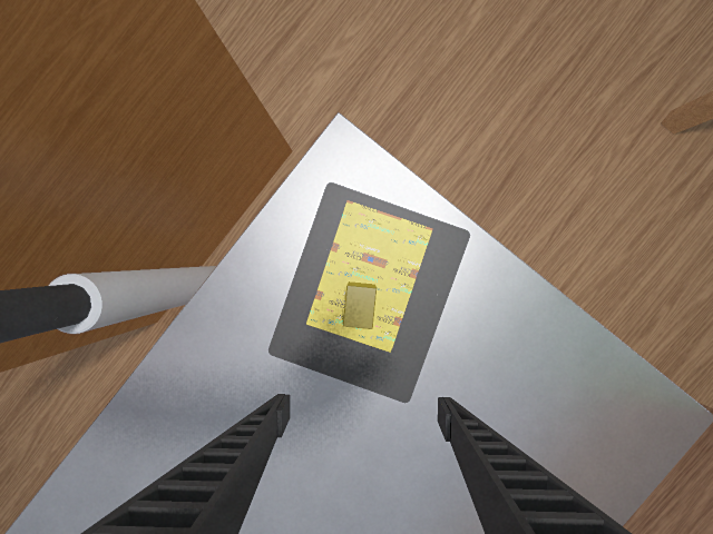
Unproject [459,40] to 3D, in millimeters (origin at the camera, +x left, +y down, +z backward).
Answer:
(-409, -899, -1378)

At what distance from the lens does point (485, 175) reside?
1391mm

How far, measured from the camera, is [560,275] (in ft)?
4.58

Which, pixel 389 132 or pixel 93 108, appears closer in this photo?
pixel 93 108

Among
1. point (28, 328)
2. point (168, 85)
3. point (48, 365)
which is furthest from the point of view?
point (48, 365)

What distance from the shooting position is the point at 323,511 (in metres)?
0.54

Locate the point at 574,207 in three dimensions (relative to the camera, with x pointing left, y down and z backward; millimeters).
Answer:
(-871, -238, -1389)

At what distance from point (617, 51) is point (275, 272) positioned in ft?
5.46

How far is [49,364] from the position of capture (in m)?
1.44

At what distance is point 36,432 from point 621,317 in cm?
244.7

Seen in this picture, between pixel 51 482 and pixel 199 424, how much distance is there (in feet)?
0.83

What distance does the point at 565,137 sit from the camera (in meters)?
1.38

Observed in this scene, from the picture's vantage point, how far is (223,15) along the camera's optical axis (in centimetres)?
138.8

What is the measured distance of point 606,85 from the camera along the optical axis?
1.37 metres

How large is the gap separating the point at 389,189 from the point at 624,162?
4.464 ft

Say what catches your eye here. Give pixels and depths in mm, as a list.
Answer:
- book (370, 260): 497 mm
- block (360, 305): 439 mm

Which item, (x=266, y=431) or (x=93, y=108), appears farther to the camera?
(x=93, y=108)

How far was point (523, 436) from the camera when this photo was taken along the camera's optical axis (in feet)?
1.75
